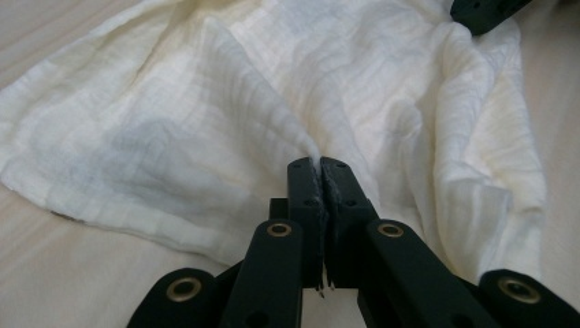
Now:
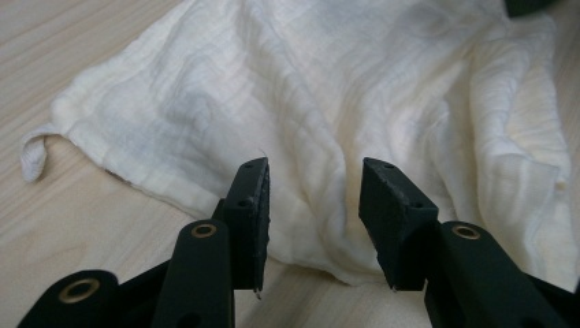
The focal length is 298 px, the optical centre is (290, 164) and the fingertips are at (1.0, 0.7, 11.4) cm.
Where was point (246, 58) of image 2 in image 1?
[199, 64]
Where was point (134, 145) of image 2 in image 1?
[80, 179]
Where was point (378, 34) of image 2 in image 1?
[346, 33]
